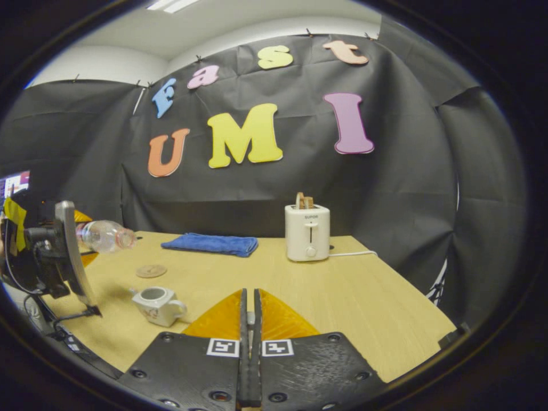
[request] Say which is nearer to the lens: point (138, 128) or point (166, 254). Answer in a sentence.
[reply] Between point (138, 128) and point (166, 254), the one closer to the camera is point (166, 254).
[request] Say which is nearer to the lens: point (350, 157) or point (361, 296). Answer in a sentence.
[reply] Between point (350, 157) and point (361, 296), the one closer to the camera is point (361, 296).
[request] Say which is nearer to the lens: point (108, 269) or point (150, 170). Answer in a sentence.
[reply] Between point (108, 269) and point (150, 170), the one closer to the camera is point (108, 269).
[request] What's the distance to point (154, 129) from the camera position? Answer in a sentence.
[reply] Relative to the camera, point (154, 129) sits at a depth of 908 millimetres.
